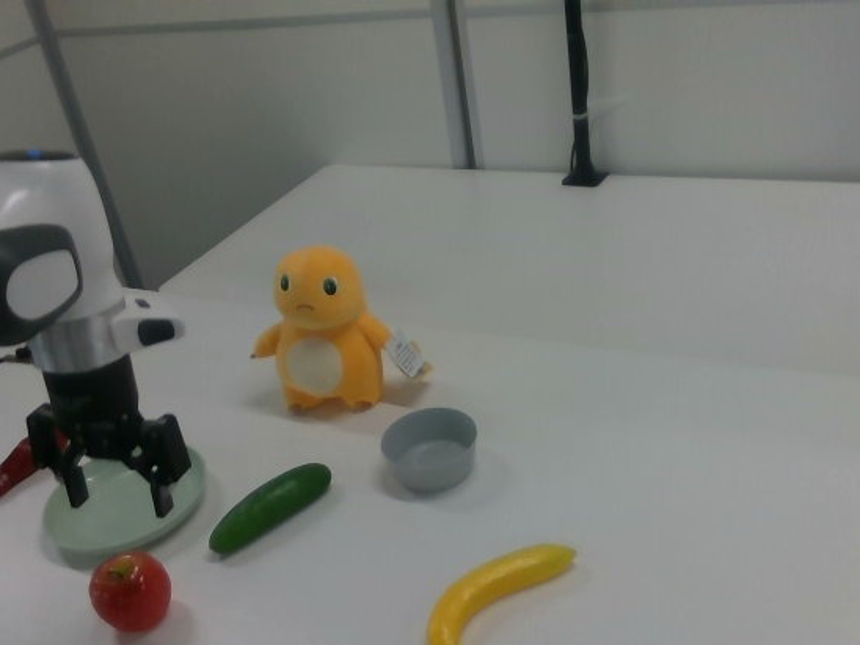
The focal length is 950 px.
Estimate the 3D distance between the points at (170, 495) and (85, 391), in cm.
13.6
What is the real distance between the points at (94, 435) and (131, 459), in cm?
4.1
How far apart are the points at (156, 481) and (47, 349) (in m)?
0.160
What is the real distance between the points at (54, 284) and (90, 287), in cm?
6.4
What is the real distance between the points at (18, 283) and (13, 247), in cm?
2.7
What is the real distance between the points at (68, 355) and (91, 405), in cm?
5.4
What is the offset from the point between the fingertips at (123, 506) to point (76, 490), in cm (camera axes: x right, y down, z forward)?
-4.5, -1.6, -0.3
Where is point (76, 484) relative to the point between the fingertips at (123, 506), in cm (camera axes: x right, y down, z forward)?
-4.5, -2.2, -0.3
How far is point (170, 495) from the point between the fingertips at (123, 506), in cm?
5.9
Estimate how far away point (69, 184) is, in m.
0.760
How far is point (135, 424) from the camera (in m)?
0.874
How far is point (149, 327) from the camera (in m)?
0.844
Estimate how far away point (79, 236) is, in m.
0.773
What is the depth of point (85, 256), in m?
0.782
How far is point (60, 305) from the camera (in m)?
0.742
